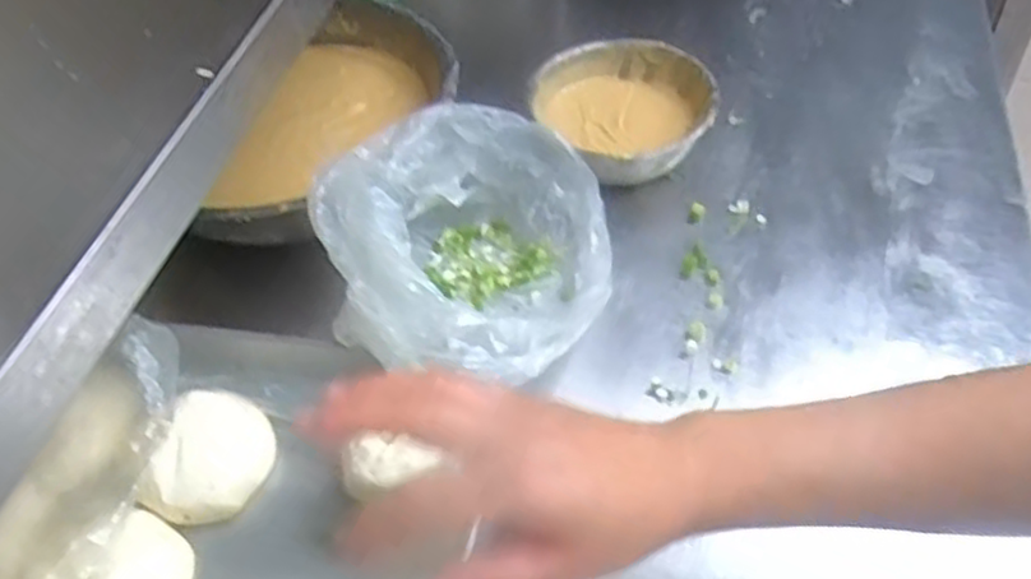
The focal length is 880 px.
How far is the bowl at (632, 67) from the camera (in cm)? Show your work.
Edges: (529, 108), (718, 108)
Physical size ~ 17.3 cm
Apparent size = 718 - 529 = 189 px
Distance = focal length * physical size / apparent size = 880 * 17.3 / 189 = 80.6 cm
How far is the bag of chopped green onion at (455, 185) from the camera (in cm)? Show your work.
Edges: (316, 235), (610, 237)
Physical size ~ 22.5 cm
Apparent size = sqrt((610 - 316)**2 + (237 - 235)**2) = 294 px
Distance = focal length * physical size / apparent size = 880 * 22.5 / 294 = 67.3 cm
